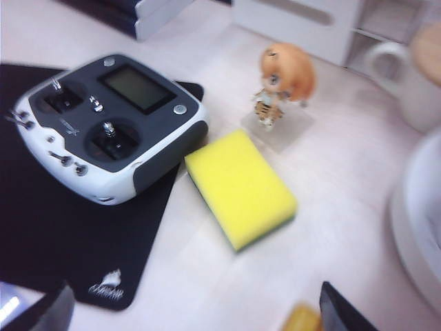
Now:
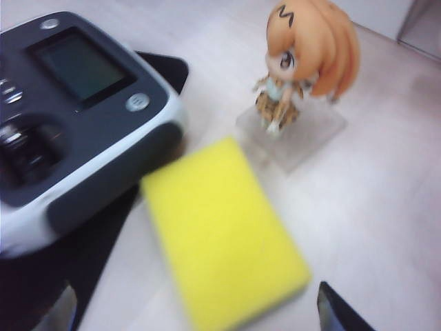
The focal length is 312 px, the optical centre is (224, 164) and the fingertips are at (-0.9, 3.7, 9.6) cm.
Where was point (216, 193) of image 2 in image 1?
[235, 161]
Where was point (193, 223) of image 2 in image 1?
[223, 180]
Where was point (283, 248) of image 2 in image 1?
[280, 189]
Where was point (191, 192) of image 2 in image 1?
[220, 162]
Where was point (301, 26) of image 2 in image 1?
[282, 60]
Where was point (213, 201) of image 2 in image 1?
[235, 166]
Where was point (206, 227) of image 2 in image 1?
[231, 181]
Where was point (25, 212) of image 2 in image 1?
[121, 173]
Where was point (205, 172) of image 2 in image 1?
[227, 149]
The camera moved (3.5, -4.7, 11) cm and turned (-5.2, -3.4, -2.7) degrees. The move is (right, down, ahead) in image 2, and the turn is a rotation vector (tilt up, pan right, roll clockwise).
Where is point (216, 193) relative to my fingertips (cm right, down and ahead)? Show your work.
In image 1: (235, 161)
Lens distortion: small
Without the rotation = (235, 161) rotated by (5.2, 3.4, 2.7) degrees = (255, 133)
Shift in y = 133 − 193 = -60 px
Pixels from centre = 133 − 164 = -31 px
Depth = (focal length × move down − pixels from centre × move ahead) / shift = (312 × (-4.7) − (-31) × 11) / (-60) = (-1466.4 − (-341)) / (-60) = -1125.4 / (-60) = 18.8 cm
Right of the camera = (x − centre x) × depth / focal length = (216 − 224) × 18.8 / 312 = -0.5 cm
Down from the camera = (y − centre y) × depth / focal length = (193 − 164) × 18.8 / 312 = 1.7 cm
From the fingertips = (right, down, depth) − fingertips = (-0.5, 1.7, 18.8) − (-0.9, 3.7, 9.6) = (0.4, -2.0, 9.2) cm
Between the fingers? no
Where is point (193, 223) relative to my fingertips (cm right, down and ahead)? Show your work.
In image 1: (223, 180)
Lens distortion: small
Without the rotation = (223, 180) rotated by (5.2, 3.4, 2.7) degrees = (241, 152)
Shift in y = 152 − 223 = -71 px
Pixels from centre = 152 − 164 = -12 px
Depth = (focal length × move down − pixels from centre × move ahead) / shift = (312 × (-4.7) − (-12) × 11) / (-71) = (-1466.4 − (-132)) / (-71) = -1334.4 / (-71) = 18.8 cm
Right of the camera = (x − centre x) × depth / focal length = (193 − 224) × 18.8 / 312 = -1.9 cm
Down from the camera = (y − centre y) × depth / focal length = (223 − 164) × 18.8 / 312 = 3.6 cm
From the fingertips = (right, down, depth) − fingertips = (-1.9, 3.6, 18.8) − (-0.9, 3.7, 9.6) = (-1.0, -0.1, 9.2) cm
Between the fingers? no
